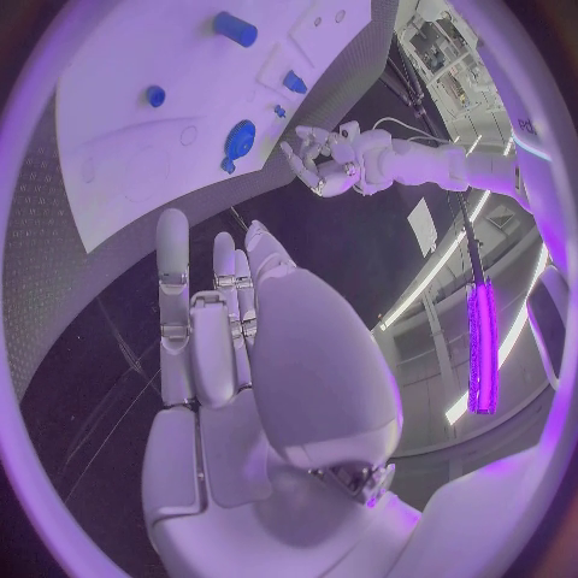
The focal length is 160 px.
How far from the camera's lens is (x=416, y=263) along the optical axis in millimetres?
949

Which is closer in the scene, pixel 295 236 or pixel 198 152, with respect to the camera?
pixel 198 152

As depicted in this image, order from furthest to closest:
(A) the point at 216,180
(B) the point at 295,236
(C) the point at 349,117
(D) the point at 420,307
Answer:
(D) the point at 420,307 → (B) the point at 295,236 → (C) the point at 349,117 → (A) the point at 216,180

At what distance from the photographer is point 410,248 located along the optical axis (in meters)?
0.925

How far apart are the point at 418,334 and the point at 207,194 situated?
288.5cm

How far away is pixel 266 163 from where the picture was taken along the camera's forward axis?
38.1 cm

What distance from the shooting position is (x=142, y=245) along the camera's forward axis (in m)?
0.206

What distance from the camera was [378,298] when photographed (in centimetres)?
104.6

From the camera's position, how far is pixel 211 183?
26.0 centimetres

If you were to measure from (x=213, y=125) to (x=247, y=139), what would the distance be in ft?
0.214

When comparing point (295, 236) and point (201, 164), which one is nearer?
point (201, 164)

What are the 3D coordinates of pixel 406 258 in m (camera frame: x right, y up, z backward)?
(0.871, 0.170, -0.946)

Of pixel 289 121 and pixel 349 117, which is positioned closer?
pixel 289 121

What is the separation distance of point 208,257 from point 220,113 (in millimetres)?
707

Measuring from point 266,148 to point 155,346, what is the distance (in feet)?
2.325

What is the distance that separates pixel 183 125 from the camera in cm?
12.7

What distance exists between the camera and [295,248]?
1.010m

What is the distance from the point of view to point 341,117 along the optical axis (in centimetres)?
49.5

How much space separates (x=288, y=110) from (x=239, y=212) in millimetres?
783

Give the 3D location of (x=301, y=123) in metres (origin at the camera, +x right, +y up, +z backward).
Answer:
(0.048, 0.347, -0.341)

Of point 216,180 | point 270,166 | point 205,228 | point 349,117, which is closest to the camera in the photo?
point 216,180

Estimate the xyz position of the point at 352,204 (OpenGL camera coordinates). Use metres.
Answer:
(0.421, 0.413, -0.889)

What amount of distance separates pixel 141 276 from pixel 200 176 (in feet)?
1.920
